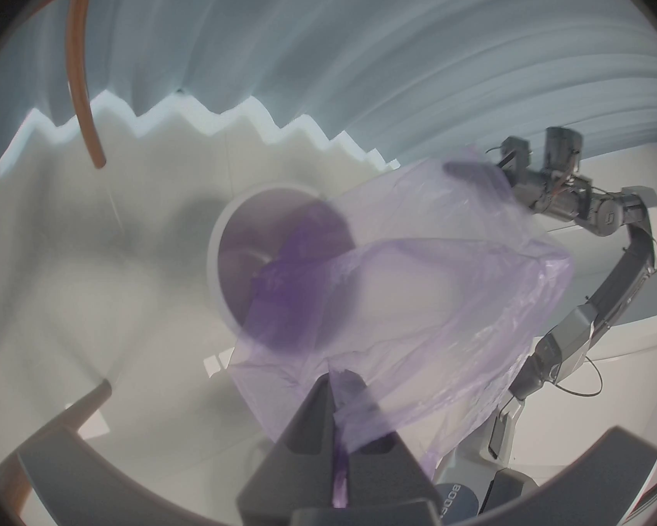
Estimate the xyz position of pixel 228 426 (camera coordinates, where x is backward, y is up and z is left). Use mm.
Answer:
(-319, -342, 215)

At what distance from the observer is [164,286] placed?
31.7 centimetres

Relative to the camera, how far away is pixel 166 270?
12.79 inches

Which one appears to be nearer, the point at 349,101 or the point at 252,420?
the point at 252,420

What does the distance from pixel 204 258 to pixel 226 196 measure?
0.158 m

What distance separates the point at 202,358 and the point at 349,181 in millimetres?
733

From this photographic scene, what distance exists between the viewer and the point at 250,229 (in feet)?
1.169

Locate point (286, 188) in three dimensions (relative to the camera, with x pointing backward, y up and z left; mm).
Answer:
(-262, 101, 57)

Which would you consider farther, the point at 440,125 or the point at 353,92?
the point at 440,125

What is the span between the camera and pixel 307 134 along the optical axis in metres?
0.651

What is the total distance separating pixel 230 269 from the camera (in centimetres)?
40.3

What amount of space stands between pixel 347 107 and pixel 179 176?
1.726ft

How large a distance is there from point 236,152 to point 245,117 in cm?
14.4

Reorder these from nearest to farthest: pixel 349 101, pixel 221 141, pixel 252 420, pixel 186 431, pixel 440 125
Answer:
pixel 186 431 → pixel 252 420 → pixel 221 141 → pixel 349 101 → pixel 440 125

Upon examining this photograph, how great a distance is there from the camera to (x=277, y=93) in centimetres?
44.2

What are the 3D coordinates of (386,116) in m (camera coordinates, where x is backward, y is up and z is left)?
(-0.632, 0.549, -0.211)

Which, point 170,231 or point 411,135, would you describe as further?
point 411,135

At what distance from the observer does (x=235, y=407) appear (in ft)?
1.118

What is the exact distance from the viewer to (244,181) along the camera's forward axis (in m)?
0.471

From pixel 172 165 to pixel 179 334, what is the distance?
14.25 inches

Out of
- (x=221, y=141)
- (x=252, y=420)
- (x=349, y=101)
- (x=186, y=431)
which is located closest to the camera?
(x=186, y=431)

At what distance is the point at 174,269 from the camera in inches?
13.22

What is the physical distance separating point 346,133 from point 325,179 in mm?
273
